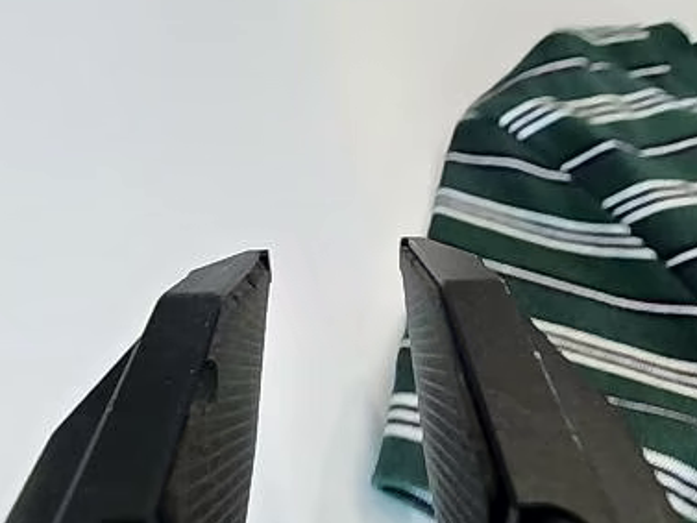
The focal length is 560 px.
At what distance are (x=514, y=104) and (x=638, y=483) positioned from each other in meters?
0.225

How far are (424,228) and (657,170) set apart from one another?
93mm

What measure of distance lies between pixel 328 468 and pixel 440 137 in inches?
6.18

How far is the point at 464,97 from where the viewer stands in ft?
0.901

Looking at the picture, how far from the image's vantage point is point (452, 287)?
0.075 m

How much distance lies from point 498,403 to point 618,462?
1.2 cm

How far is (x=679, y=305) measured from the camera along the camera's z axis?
0.646 feet

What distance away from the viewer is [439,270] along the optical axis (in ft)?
0.261

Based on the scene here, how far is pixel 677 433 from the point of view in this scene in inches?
6.70

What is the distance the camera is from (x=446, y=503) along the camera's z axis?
0.071 metres

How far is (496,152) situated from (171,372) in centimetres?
20.2

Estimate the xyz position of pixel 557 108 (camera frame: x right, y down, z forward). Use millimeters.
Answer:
(91, -67, 252)

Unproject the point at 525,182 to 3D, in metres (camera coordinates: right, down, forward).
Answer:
(0.070, -0.032, 0.228)

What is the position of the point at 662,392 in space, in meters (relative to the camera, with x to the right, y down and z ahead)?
(0.094, 0.039, 0.180)

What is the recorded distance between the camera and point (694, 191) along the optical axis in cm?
22.6

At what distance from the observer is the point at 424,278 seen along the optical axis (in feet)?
0.265

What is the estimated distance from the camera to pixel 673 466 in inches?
6.42
